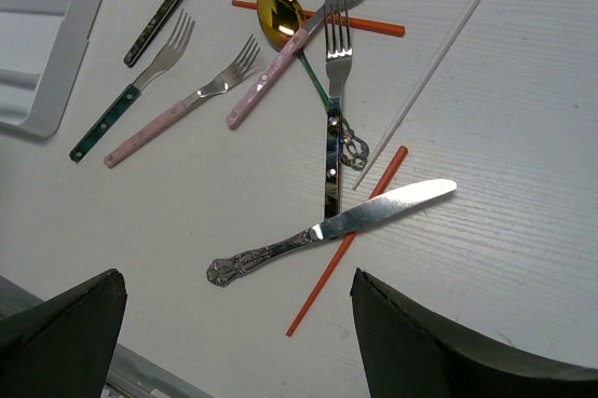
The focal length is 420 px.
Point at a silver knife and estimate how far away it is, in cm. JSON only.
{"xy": [377, 209], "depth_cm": 34.8}
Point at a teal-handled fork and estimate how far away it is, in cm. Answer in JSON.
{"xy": [173, 50], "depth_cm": 47.3}
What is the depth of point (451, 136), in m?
0.344
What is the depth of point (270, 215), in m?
0.395
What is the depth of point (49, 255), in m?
0.498
